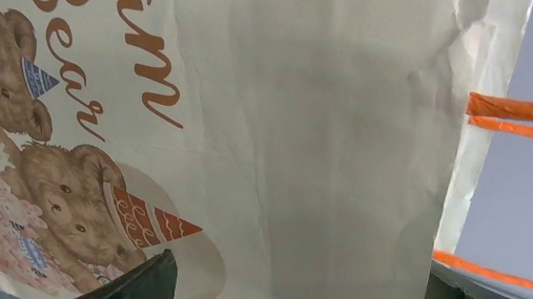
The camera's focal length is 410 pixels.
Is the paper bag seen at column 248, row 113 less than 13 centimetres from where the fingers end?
yes

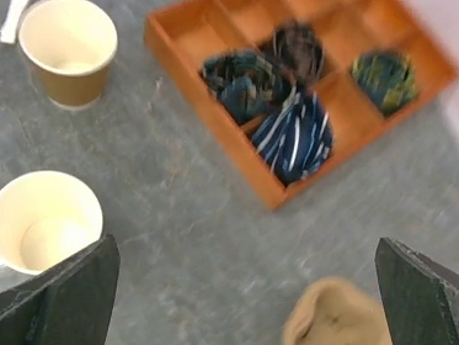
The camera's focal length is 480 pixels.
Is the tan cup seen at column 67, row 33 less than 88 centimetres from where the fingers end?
yes

